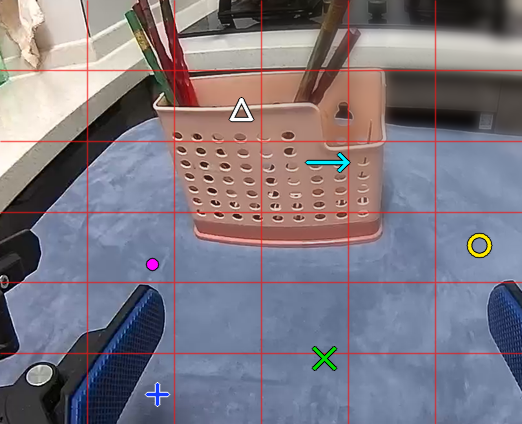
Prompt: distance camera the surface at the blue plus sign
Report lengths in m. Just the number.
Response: 0.28

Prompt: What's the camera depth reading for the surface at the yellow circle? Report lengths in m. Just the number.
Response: 0.33

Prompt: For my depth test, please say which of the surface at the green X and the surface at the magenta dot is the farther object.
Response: surface at the magenta dot

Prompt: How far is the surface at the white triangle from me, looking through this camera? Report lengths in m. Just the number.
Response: 0.29

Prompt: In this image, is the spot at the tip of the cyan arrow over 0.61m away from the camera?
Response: no

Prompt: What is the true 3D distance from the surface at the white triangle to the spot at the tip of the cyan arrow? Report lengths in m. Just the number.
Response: 0.09

